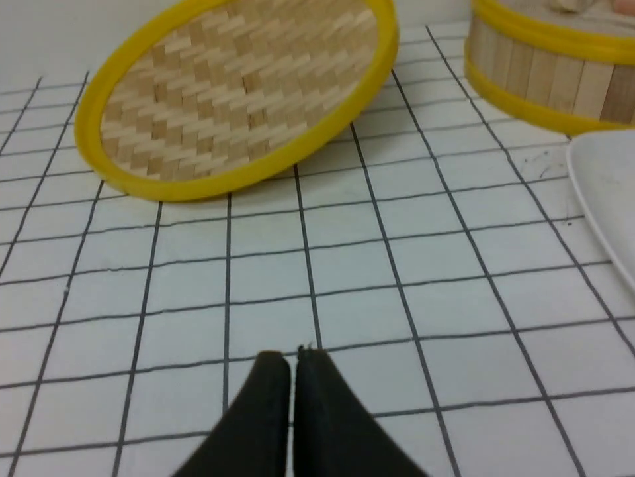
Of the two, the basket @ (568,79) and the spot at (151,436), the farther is the basket @ (568,79).
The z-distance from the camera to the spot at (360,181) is 16.1 inches.
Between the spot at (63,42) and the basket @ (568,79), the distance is 17.1 inches.
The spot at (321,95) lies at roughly 17.1 inches from the camera.
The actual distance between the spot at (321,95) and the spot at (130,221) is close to 6.4 inches.
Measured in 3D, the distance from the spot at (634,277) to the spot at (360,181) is 6.8 inches.
